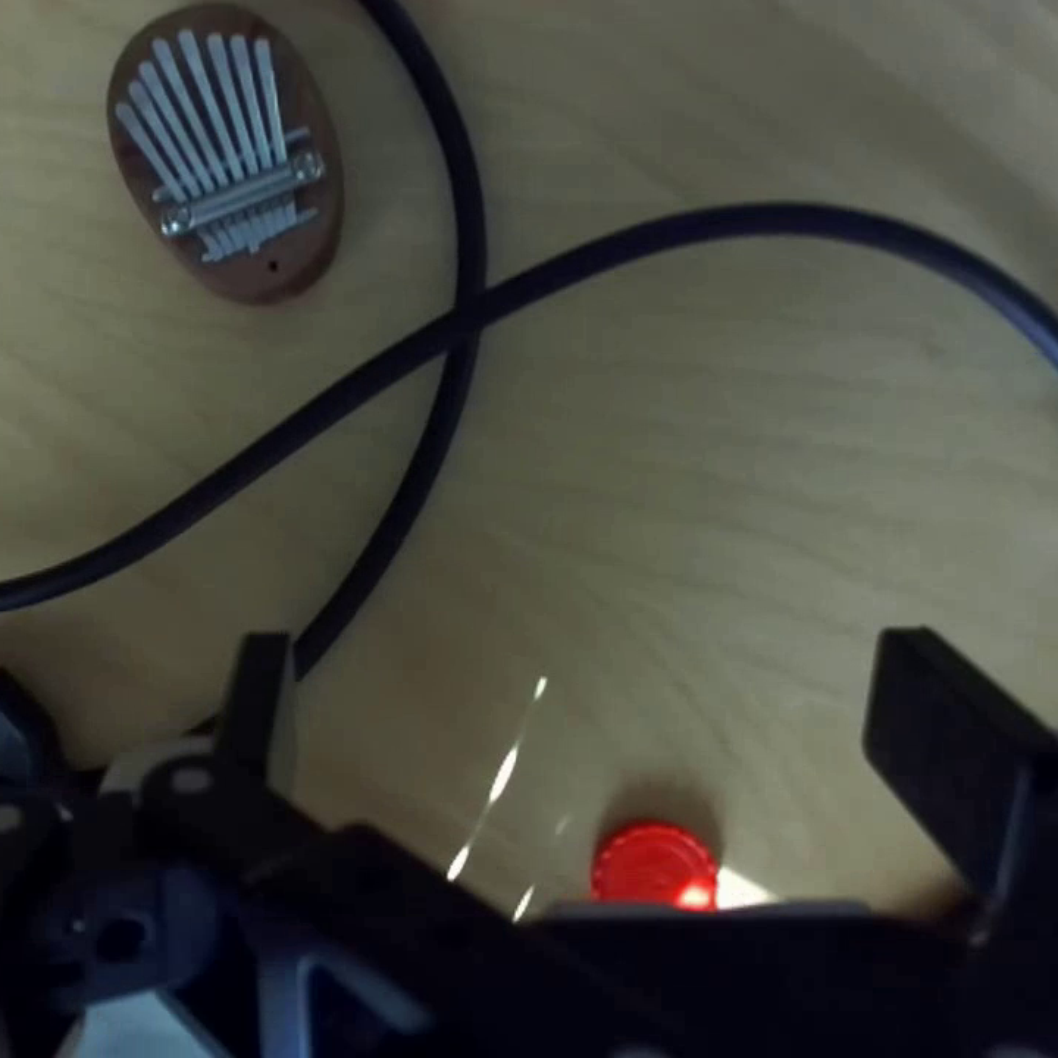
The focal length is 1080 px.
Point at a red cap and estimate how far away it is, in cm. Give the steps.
Position in the image: (656, 869)
Edge pixels: (595, 858), (715, 870)
Span in pixels = sqrt((715 - 595)^2 + (870 - 858)^2) = 121 px
Actual span: about 2.9 cm
Depth = focal length * actual span / span in pixels = 1080 * 2.9 / 121 = 25.9 cm
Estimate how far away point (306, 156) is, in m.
0.247
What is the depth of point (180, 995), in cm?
11.4
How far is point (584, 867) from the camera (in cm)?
27.3
